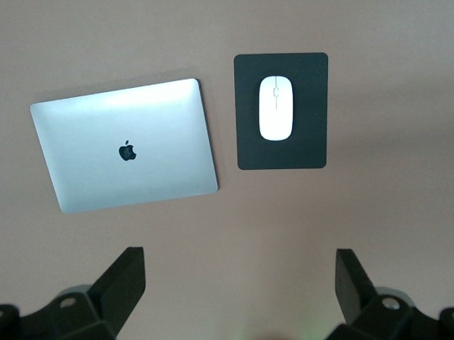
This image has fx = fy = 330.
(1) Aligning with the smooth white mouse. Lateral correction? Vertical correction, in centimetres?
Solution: Right by 3.6cm and up by 12.1cm
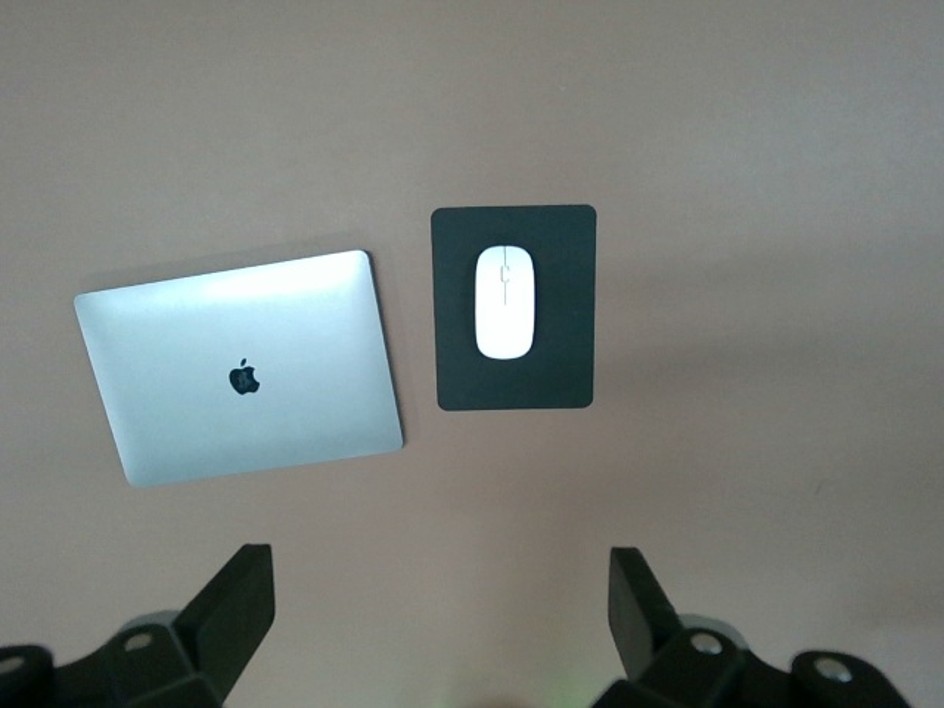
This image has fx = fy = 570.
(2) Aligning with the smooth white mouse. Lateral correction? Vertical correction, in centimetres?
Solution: Right by 3.9cm and up by 11.9cm
